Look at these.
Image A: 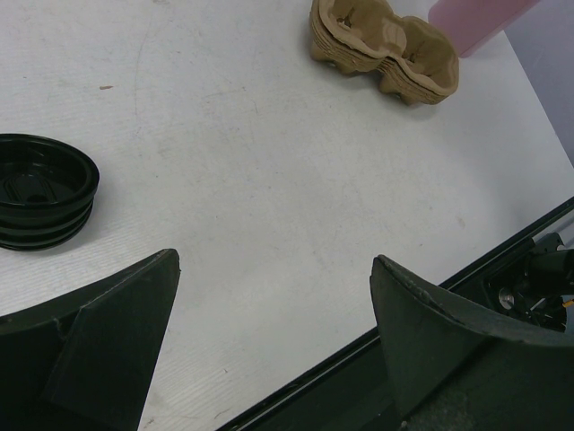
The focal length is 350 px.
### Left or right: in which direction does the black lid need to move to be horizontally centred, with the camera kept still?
right

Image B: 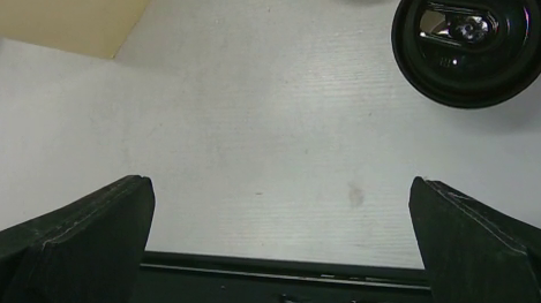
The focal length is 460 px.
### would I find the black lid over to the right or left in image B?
right

